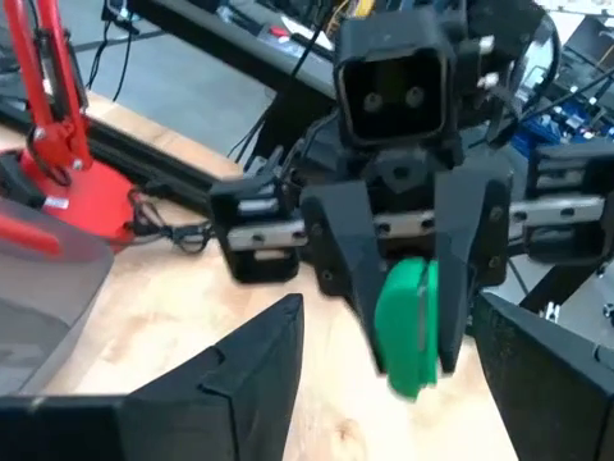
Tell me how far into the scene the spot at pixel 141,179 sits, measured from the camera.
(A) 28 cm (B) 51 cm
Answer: B
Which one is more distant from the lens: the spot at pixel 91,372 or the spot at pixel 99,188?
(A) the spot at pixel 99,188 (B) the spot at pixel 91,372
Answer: A
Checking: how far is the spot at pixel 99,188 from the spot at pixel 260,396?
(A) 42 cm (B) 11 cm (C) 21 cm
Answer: A
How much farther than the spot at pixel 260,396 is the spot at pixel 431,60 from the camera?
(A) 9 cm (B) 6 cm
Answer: A
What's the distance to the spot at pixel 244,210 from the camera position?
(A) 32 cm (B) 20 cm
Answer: B
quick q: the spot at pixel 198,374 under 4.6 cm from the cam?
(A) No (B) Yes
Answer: A
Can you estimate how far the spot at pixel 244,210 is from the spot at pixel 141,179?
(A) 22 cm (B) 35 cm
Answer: B
